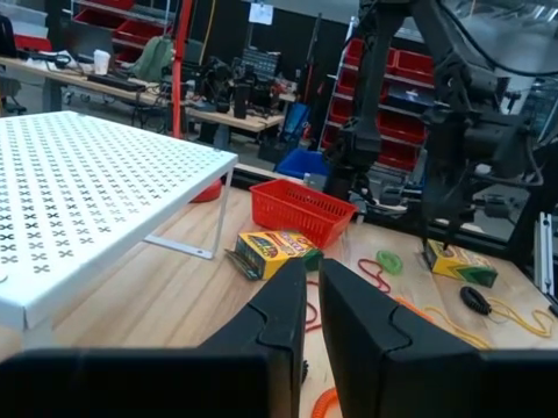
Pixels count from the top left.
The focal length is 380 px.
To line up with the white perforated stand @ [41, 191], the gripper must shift left.
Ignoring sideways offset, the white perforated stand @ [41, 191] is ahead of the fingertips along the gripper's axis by 13.5 centimetres.
